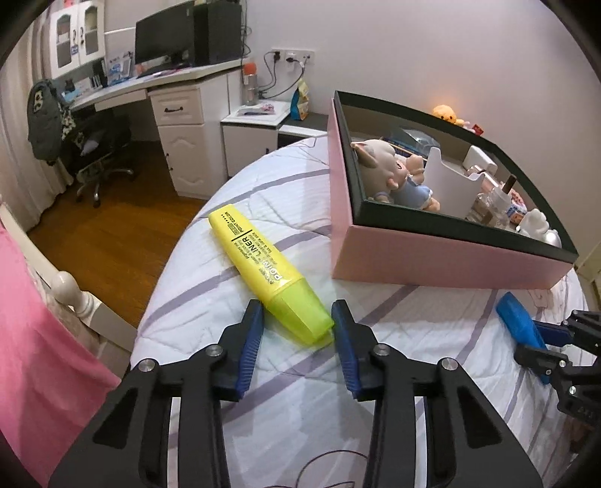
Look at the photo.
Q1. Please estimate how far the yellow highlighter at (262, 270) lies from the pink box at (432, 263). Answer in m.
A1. Estimated: 0.097 metres.

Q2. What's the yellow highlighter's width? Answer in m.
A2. Close to 0.025 metres.

